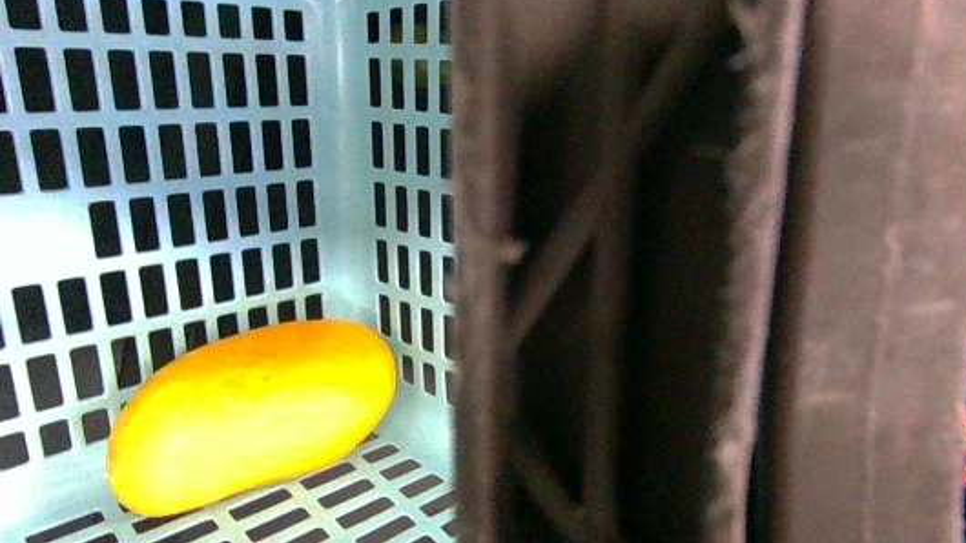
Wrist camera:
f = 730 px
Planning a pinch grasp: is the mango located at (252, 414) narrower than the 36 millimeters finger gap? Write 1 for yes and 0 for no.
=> 0
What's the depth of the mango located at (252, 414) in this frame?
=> 11.3 inches
